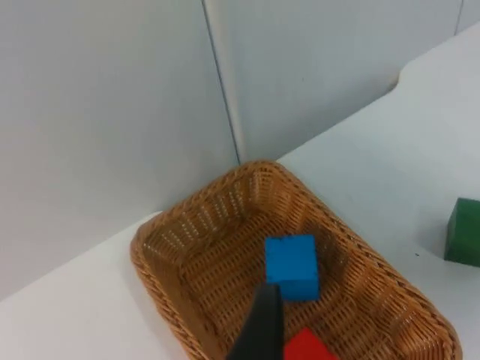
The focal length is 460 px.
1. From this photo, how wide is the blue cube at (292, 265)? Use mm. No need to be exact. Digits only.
51
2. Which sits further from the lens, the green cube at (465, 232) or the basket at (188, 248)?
basket
